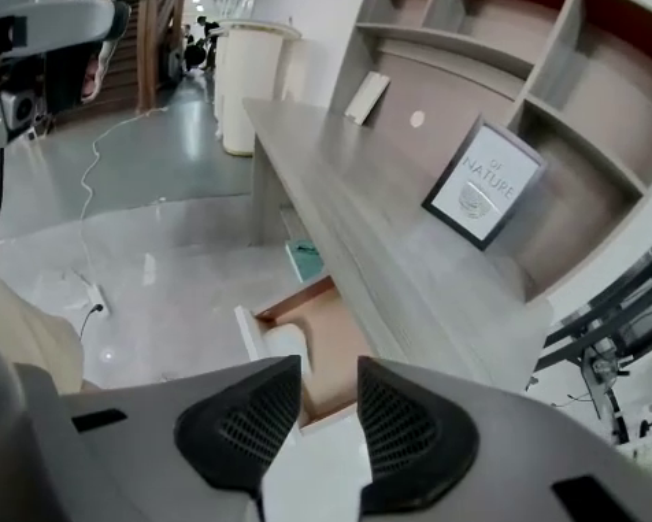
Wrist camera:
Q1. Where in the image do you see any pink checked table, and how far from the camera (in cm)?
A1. I'd need a view that shows the pink checked table, and this one doesn't.

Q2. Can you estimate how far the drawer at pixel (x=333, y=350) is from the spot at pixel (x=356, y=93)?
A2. 87.5 cm

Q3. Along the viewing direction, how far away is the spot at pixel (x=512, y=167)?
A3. 26.5 cm

